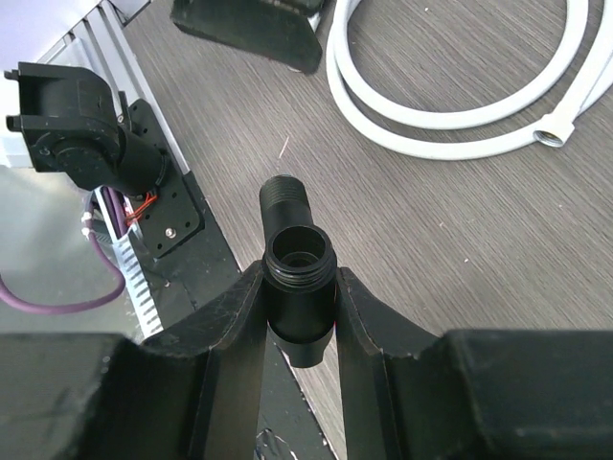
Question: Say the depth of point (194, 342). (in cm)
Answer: It's 7.2 cm away.

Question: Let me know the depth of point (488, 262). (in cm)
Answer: Its depth is about 28.6 cm.

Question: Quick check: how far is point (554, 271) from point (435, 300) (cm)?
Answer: They're about 8.6 cm apart.

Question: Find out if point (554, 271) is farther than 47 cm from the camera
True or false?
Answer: false

